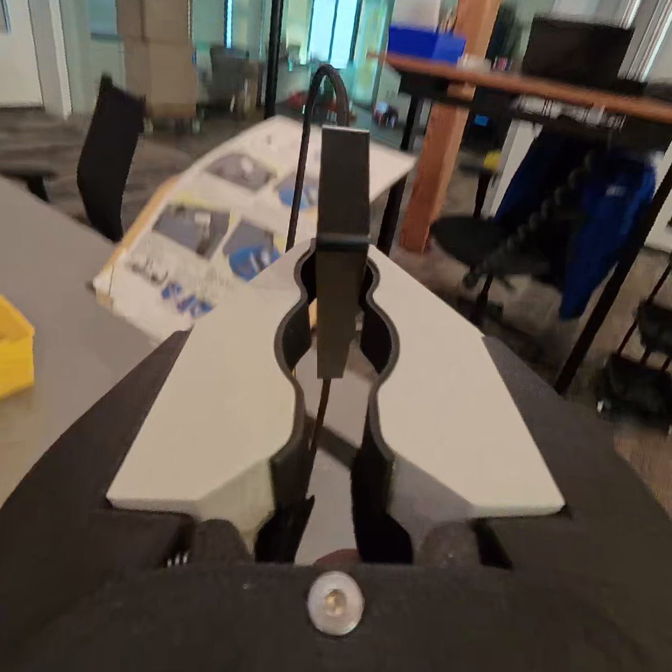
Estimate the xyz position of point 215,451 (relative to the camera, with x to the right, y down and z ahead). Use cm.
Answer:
(-1.9, 1.7, 7.2)

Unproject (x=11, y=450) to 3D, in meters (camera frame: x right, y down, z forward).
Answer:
(-0.431, 0.147, 0.620)

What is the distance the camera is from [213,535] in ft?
0.203

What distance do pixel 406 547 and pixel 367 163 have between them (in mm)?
576

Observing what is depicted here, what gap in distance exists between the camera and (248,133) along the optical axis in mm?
737

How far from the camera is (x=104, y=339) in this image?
83.4cm

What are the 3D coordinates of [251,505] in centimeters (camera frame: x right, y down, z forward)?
(-1.3, 2.5, 7.2)

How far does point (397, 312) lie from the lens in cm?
10.1

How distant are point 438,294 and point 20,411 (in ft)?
6.860

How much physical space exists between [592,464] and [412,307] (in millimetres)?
46

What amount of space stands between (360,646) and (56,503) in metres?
0.045

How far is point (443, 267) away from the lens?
300.1cm

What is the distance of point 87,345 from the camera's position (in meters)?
0.814

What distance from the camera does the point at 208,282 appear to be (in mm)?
604

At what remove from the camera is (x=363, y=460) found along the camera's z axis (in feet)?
2.266

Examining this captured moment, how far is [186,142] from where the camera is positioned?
4.704 metres
